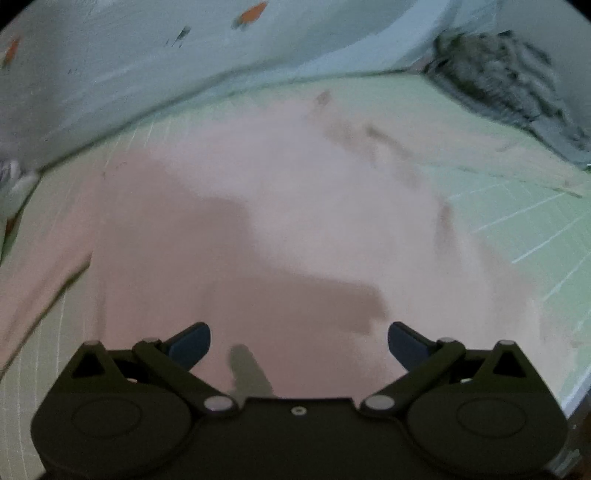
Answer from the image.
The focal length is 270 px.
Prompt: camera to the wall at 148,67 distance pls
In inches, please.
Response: 13.7 inches

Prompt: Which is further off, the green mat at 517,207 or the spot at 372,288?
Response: the green mat at 517,207

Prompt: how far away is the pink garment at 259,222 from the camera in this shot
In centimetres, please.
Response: 23.2 centimetres

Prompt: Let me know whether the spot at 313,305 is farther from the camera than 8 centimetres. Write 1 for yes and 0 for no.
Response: 1

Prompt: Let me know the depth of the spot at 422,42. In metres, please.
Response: 0.481 metres

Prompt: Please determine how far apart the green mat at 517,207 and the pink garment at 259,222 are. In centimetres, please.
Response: 28.9 centimetres

